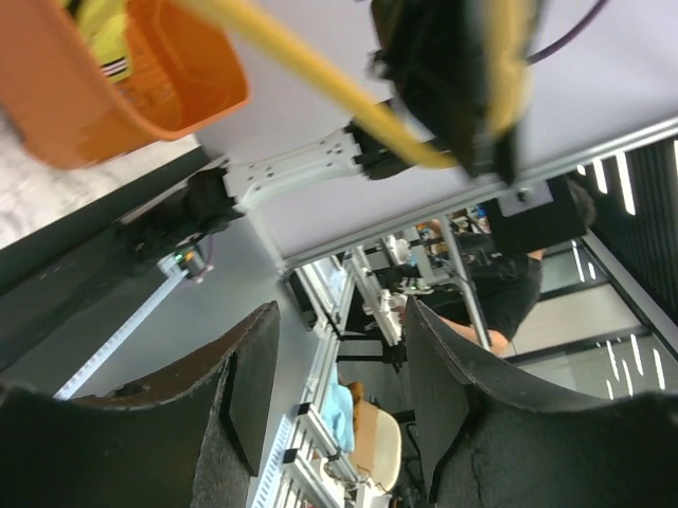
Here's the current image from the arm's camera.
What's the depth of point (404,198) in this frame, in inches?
36.1 inches
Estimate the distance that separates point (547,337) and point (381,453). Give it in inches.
174.4 inches
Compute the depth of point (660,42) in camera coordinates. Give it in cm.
71.7 centimetres
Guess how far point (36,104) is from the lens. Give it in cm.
45.3 centimetres
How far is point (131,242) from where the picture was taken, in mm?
597 millimetres
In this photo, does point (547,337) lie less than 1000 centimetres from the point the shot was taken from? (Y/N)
Y
